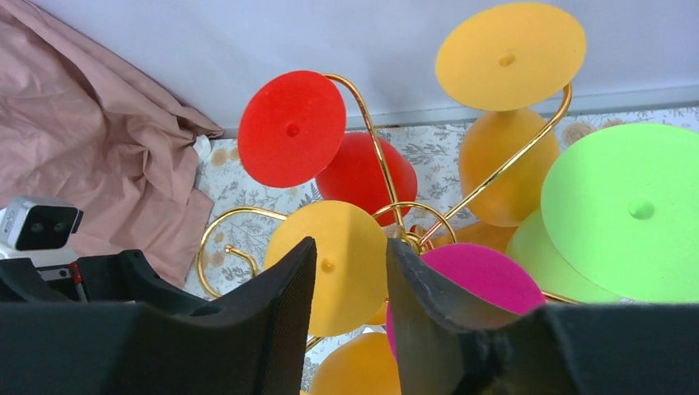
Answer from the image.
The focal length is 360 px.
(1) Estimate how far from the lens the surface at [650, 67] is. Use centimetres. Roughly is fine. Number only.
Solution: 43
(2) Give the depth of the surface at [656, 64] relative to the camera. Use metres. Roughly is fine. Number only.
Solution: 0.42
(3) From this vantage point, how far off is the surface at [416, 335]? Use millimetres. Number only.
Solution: 81
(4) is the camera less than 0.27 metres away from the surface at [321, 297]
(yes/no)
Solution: Yes
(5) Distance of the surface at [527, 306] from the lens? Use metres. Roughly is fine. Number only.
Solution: 0.16
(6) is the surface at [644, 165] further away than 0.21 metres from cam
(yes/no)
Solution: No
